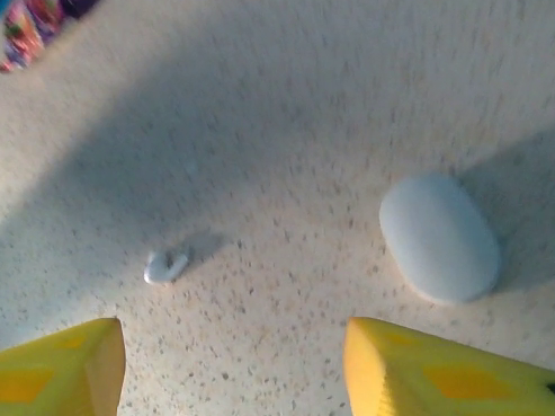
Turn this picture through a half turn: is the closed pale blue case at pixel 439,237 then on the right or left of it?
Left.
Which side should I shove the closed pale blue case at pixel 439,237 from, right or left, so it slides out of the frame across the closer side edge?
Left.
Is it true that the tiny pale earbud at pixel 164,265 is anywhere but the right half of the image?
Yes.
